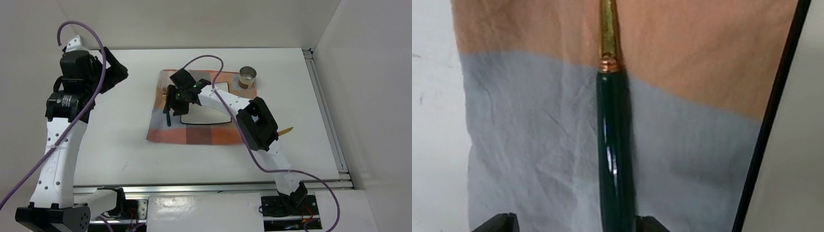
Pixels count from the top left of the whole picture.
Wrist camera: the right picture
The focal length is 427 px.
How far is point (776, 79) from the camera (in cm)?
12.4
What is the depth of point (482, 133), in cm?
20.3
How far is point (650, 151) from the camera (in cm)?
16.0
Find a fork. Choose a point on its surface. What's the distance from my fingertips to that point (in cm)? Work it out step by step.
Where the fingertips would meet: at (573, 225), depth ≈ 14.9 cm
Fork: at (614, 157), depth ≈ 16.5 cm
Ahead = object depth - fingertip depth = 16.5 - 14.9 = 1.6 cm
Right of the fingertips ≈ 1.5 cm
Down from the fingertips ≈ -2.4 cm
Distance = sqrt(ahead^2 + right^2 + down^2) = sqrt(1.6^2 + 1.5^2 + (-2.4)^2) = 3.3 cm
